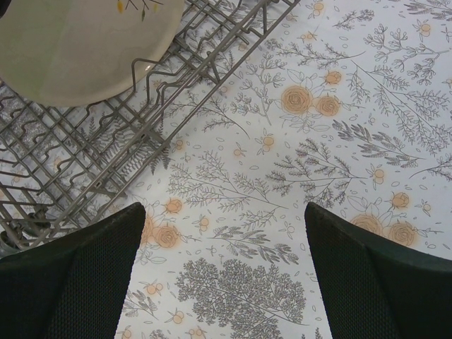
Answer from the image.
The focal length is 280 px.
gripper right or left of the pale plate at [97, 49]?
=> right
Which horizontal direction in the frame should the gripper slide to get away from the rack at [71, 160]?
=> right
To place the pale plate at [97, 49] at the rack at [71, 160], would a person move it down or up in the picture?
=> down
